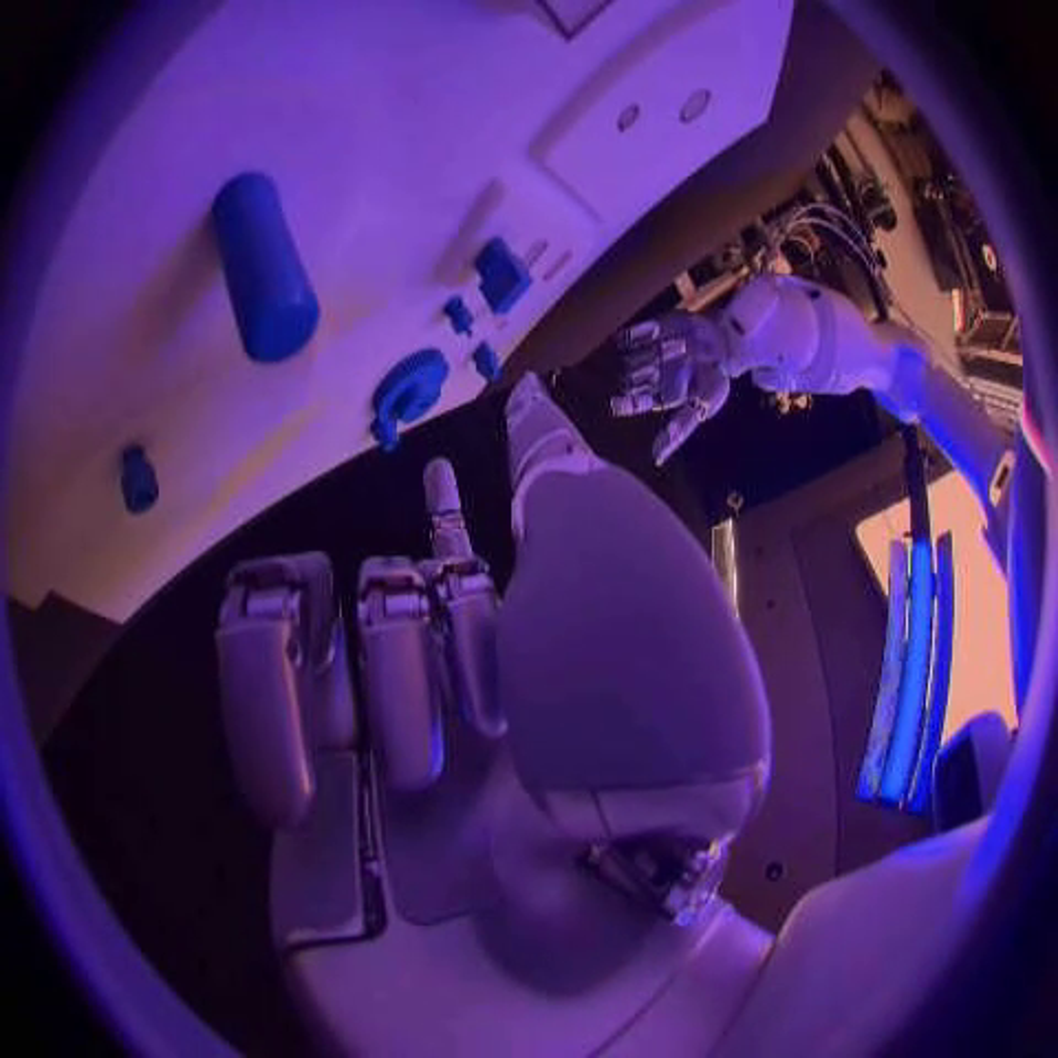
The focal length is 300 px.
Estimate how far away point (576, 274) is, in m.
0.223
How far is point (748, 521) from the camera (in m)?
2.204
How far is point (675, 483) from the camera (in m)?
1.972
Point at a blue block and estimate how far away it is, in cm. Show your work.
Location: (505, 276)
Edge pixels: (483, 290), (520, 257)
Span in pixels = √((520 - 483)² + (290 - 257)²) = 50 px
True span ≈ 2.2 cm
Distance from the camera = focal length · true span / span in pixels = 300 · 2.2 / 50 = 13.2 cm
